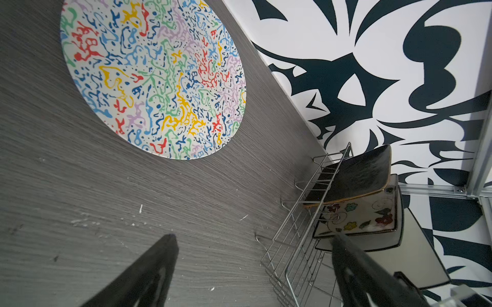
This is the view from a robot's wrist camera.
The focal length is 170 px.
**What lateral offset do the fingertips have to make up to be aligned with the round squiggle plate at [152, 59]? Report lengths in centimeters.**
Left 13.2 centimeters.

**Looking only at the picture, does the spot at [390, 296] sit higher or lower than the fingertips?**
Lower.

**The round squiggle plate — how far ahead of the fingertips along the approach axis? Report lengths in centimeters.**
20.0 centimeters.

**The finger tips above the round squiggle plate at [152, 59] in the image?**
No.

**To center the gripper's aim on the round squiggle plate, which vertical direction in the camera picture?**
Up.

